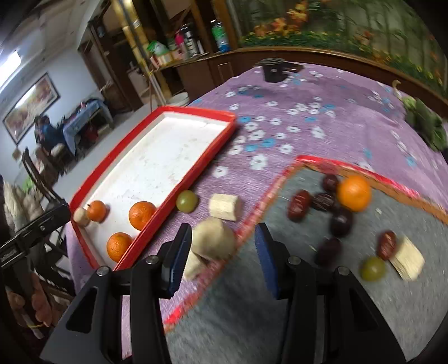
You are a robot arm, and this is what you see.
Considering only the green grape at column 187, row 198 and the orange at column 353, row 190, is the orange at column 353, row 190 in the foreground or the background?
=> the foreground
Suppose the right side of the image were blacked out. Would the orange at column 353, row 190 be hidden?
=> yes
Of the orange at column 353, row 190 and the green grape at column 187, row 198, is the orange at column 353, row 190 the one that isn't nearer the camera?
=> no
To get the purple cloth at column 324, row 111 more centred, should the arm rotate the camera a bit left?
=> no
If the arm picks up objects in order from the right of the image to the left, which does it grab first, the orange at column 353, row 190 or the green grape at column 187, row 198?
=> the orange
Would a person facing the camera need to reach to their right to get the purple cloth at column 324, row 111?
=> no
